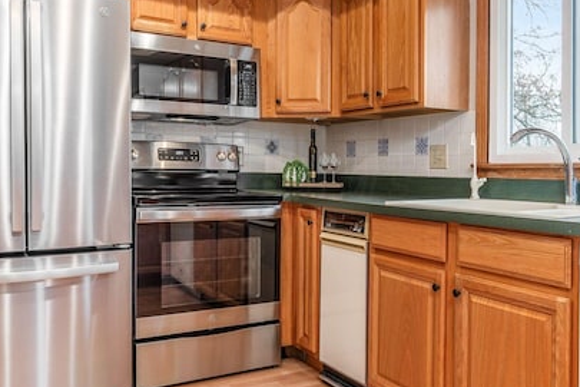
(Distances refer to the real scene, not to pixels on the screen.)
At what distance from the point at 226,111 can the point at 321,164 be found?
32.6 inches

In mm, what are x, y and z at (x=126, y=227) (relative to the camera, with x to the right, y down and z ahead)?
(-714, 147, 2537)

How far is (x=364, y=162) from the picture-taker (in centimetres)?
341

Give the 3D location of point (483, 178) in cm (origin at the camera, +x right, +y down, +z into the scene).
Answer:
(89, -7, 257)

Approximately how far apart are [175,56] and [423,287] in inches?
68.2

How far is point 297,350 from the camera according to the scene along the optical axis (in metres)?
3.15

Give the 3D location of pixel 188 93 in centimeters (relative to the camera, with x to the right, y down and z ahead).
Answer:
(-53, -52, 301)

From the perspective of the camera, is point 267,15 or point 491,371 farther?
point 267,15

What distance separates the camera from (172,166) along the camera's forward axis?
10.4 ft

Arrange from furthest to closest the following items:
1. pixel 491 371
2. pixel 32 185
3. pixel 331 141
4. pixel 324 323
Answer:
pixel 331 141, pixel 324 323, pixel 32 185, pixel 491 371

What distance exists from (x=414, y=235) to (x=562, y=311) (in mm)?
663

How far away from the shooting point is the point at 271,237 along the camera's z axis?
117 inches

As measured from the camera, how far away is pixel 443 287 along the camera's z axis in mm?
2031

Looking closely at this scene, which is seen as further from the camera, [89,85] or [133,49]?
[133,49]

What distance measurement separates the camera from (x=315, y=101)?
3.17m

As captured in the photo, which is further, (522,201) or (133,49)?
(133,49)

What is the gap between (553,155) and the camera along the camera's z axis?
91.3 inches

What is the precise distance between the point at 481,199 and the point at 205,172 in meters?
1.56

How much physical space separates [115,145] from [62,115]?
0.79ft

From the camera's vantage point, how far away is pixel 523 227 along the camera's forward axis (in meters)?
1.68

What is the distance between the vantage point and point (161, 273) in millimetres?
2679

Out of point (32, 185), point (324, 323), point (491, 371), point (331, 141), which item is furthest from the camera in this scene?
point (331, 141)

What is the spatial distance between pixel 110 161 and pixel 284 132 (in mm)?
1386
